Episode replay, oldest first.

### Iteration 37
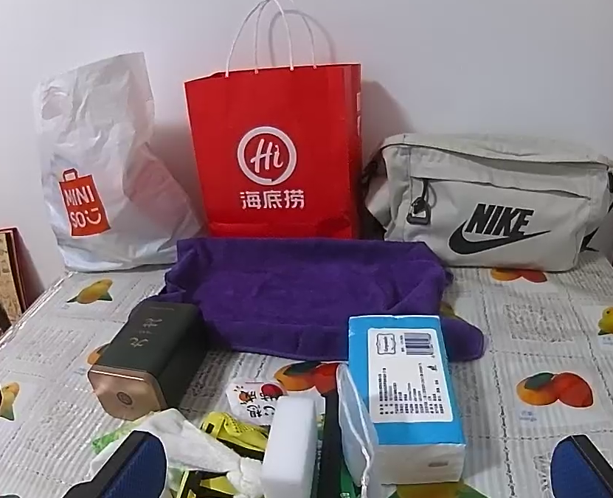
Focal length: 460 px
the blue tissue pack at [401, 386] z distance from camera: 0.346m
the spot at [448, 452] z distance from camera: 0.298m
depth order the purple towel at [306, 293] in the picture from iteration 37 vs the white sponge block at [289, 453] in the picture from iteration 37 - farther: the purple towel

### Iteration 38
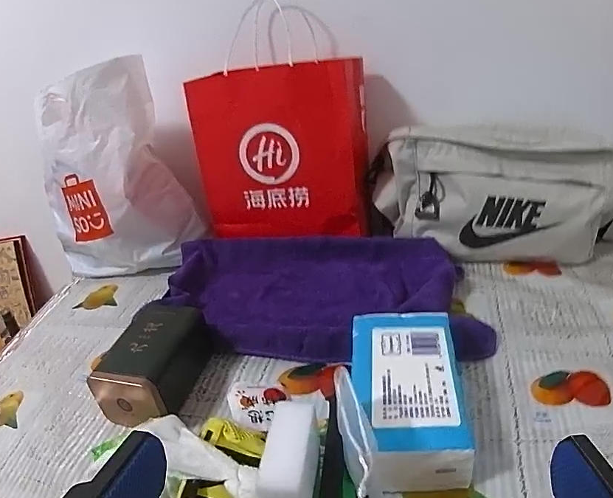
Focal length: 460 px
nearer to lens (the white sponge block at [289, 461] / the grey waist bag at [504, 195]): the white sponge block

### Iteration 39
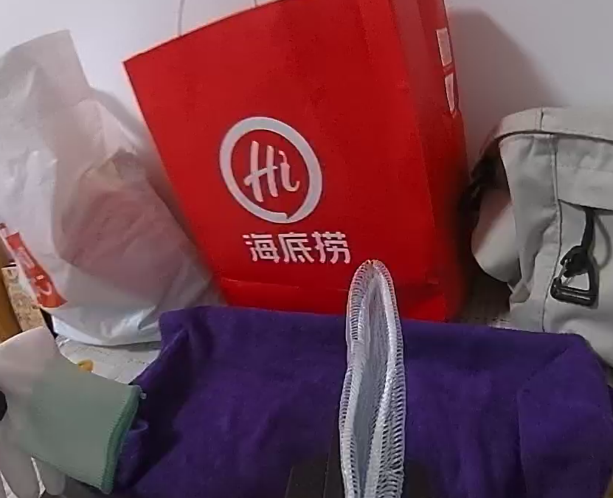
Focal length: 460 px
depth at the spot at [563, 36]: 0.296m
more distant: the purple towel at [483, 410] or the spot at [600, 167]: the purple towel at [483, 410]
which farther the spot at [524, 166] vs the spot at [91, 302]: the spot at [91, 302]
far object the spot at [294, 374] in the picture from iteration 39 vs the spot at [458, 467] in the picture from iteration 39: the spot at [294, 374] in the picture from iteration 39
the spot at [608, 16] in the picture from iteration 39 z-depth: 0.269m
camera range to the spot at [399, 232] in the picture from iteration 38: 0.628m
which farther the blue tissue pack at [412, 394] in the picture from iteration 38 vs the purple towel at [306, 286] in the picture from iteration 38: the purple towel
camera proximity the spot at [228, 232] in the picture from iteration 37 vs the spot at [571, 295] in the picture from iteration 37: the spot at [571, 295] in the picture from iteration 37
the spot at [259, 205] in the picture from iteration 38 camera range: 0.653m
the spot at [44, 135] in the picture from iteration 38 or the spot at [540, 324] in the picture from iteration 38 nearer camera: the spot at [540, 324] in the picture from iteration 38
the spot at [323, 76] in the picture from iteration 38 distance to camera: 0.553m
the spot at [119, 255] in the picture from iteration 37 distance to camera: 0.662m
